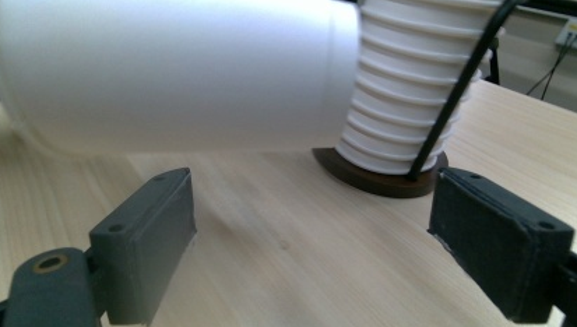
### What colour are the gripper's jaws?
The gripper's jaws are dark grey, close to black.

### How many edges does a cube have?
Twelve edges.

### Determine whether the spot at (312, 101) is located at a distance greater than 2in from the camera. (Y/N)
Y

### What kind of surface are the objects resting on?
They are on a light tabletop with a wood-grain look.

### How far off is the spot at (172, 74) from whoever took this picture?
3.6in

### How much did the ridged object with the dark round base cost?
The photo can't tell us that.

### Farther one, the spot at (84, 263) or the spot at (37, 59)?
the spot at (37, 59)

